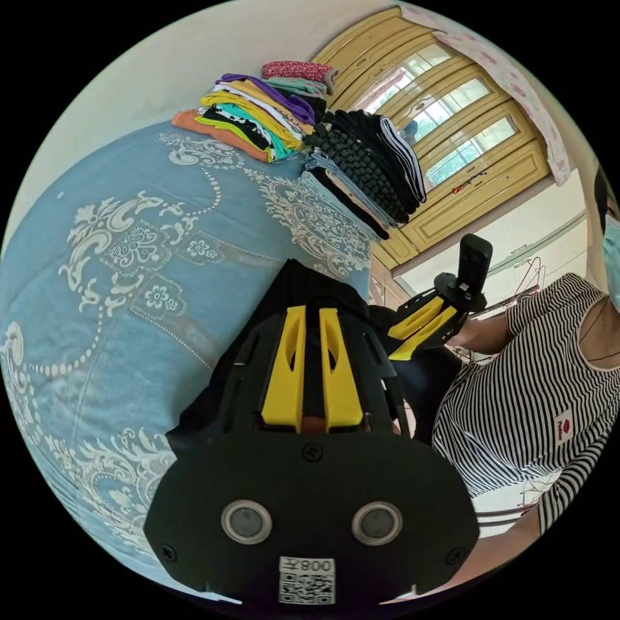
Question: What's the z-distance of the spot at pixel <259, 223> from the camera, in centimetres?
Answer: Depth: 35.8 centimetres.

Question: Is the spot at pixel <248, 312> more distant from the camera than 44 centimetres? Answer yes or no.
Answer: No.

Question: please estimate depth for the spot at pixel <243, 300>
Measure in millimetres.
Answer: Roughly 284 millimetres from the viewpoint.

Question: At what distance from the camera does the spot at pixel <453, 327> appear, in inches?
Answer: 7.0 inches, roughly.

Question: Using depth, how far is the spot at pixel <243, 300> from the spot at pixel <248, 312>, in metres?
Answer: Roughly 0.023 metres in a straight line.

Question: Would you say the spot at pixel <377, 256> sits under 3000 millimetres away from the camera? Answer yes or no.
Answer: Yes.

